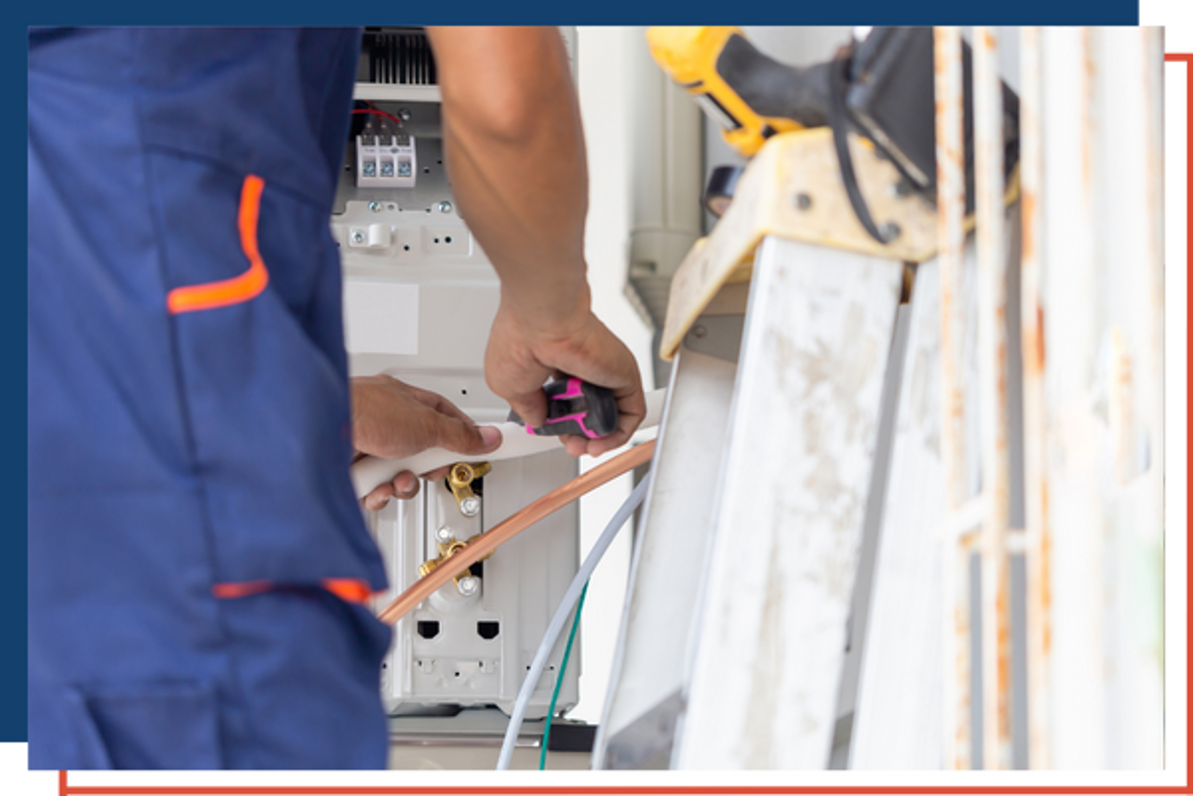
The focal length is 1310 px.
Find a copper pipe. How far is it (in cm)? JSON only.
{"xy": [513, 528], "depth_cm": 165.7}
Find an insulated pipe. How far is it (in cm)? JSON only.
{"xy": [508, 450], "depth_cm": 170.7}
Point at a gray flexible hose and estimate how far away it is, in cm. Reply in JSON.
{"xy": [561, 617], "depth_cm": 160.5}
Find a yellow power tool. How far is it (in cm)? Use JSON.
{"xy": [740, 84], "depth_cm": 111.5}
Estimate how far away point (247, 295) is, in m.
1.106
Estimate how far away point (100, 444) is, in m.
1.093
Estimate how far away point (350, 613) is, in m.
1.132
